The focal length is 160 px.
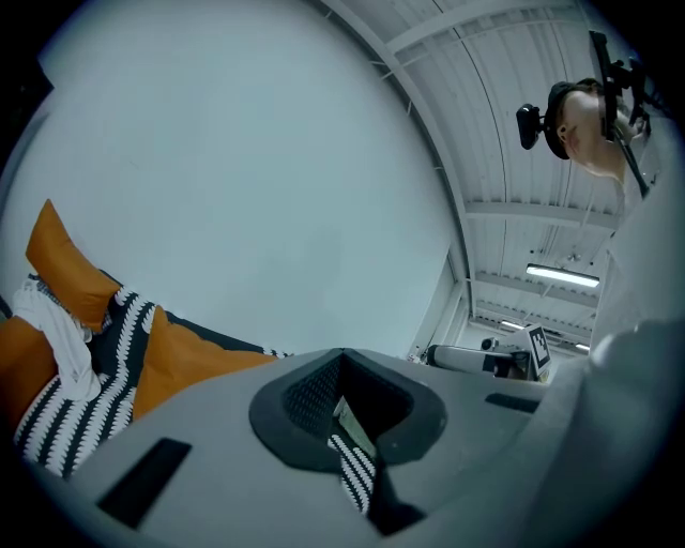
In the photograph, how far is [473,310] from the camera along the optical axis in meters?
3.948

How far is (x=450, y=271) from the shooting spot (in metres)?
2.695

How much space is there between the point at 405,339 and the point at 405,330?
0.135 meters

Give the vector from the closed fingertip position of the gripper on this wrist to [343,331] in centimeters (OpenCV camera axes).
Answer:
(0.5, 31.5, 85.0)

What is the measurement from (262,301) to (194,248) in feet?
1.106

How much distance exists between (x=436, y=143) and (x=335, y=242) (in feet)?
4.760

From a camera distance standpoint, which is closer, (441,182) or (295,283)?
(295,283)

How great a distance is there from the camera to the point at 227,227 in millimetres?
521

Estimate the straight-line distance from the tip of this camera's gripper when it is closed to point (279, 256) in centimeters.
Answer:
62.6

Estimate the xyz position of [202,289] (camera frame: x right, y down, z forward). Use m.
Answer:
(-0.511, 0.067, 0.491)

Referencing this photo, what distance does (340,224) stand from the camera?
0.829 metres

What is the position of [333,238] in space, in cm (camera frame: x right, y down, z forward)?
(-3.9, -17.1, 81.5)

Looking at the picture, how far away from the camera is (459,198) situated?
155.5 centimetres

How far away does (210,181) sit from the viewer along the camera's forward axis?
0.449m

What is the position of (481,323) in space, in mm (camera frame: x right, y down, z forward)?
(4377, 1636, 3998)

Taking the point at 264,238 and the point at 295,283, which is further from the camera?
the point at 295,283

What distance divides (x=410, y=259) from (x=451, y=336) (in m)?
3.332

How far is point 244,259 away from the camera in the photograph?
1.892ft

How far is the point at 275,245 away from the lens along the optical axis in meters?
0.645

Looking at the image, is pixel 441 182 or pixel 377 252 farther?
pixel 441 182

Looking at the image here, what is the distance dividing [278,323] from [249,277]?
0.250 metres

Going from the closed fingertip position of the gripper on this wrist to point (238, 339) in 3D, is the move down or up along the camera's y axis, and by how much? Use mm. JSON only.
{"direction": "down", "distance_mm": 234}

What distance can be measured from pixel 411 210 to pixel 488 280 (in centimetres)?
287.7

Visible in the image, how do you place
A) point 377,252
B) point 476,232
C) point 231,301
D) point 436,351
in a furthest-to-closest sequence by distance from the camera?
point 476,232 → point 377,252 → point 231,301 → point 436,351

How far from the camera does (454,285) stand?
9.893 ft

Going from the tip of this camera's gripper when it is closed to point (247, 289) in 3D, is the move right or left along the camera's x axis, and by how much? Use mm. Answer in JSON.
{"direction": "left", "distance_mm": 383}

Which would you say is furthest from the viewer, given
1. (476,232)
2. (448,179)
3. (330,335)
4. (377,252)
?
(476,232)
